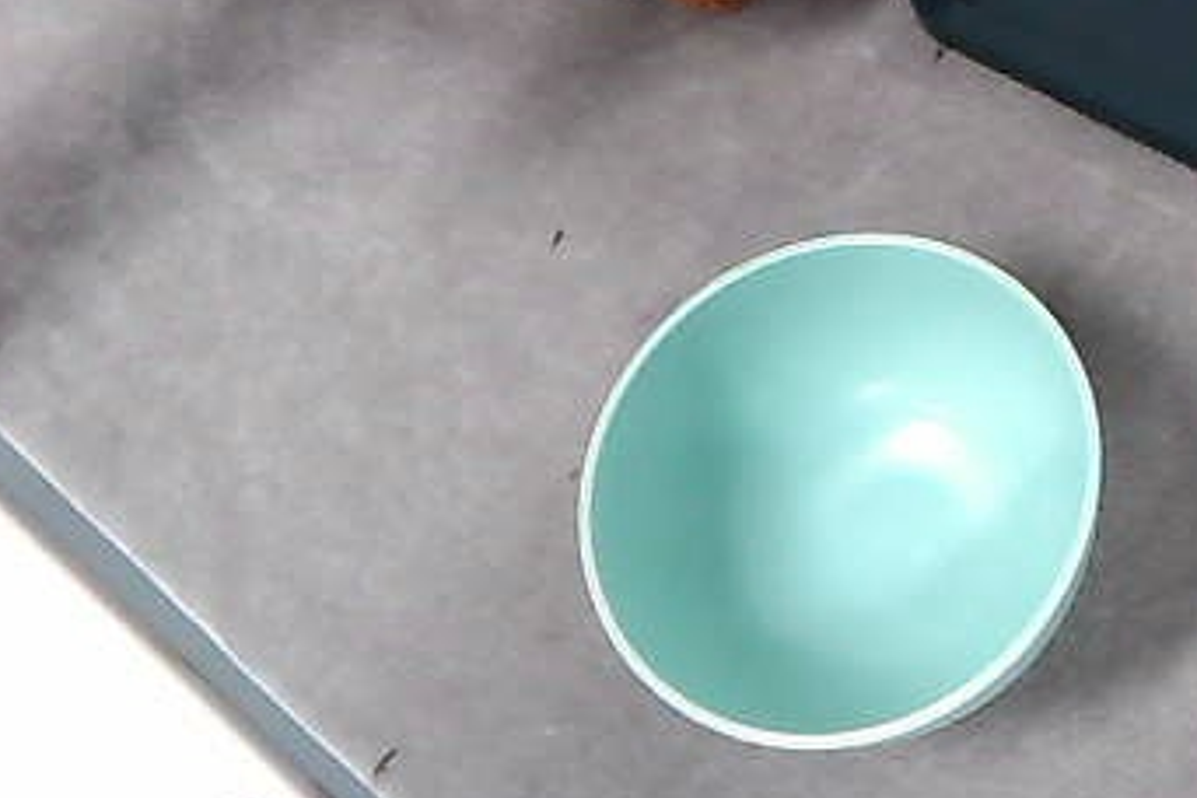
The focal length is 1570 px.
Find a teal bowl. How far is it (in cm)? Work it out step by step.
Location: (838, 484)
Opposite edges: (582, 491), (1097, 491)
Apparent size = 1097 − 582 = 515 px
Real size ≈ 11.8 cm
Depth = focal length × real size / apparent size = 1570 × 11.8 / 515 = 36.0 cm
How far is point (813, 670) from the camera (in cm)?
37.8
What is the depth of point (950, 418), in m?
0.388
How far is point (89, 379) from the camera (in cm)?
50.5
